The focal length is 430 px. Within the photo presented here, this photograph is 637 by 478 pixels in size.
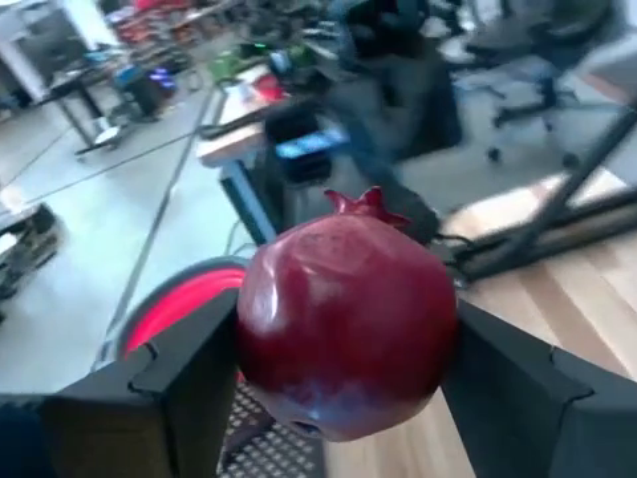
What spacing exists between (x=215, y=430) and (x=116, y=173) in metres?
5.59

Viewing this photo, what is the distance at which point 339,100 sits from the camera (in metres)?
0.28

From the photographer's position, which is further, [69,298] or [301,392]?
[69,298]

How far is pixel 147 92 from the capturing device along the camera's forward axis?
5.67 meters

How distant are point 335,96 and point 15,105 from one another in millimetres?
6845

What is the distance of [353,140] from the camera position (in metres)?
0.29

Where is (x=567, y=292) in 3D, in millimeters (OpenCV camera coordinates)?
(346, 75, 609)

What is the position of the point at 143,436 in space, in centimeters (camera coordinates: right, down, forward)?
(-2.1, 2.4, 5.2)

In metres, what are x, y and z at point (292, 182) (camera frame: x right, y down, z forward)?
(-0.019, -0.041, 0.317)

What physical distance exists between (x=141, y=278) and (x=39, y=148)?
4.08 metres

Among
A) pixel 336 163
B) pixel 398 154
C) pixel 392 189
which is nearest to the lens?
pixel 398 154

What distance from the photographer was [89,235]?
156.91 inches

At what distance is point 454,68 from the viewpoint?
0.844 ft

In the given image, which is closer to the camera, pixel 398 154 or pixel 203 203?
pixel 398 154

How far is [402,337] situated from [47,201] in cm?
608.2

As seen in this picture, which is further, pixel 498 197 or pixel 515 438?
pixel 498 197

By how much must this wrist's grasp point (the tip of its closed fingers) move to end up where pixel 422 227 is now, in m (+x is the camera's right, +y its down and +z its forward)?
(0.137, -0.036, 0.488)

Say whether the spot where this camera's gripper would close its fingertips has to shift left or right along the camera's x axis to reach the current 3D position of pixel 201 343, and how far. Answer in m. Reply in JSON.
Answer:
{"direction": "left", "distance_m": 0.026}

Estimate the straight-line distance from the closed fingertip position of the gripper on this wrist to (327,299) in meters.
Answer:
0.03

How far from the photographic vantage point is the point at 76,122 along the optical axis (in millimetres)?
5640

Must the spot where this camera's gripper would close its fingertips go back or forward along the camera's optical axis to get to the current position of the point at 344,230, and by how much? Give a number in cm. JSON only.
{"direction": "back", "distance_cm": 2.0}

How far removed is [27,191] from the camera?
5.22m

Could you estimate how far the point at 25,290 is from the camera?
11.822 ft

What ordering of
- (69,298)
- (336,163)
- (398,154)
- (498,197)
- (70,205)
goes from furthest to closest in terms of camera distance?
(70,205) → (69,298) → (498,197) → (336,163) → (398,154)

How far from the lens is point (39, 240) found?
4318 millimetres

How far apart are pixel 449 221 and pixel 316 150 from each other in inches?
22.13
